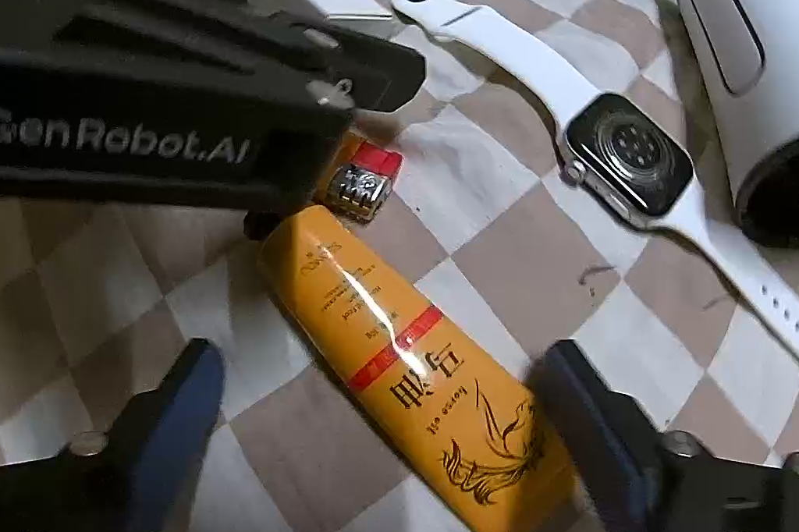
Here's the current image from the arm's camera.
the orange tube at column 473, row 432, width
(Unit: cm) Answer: About 3.0 cm.
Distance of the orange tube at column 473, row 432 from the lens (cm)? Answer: About 10.5 cm.
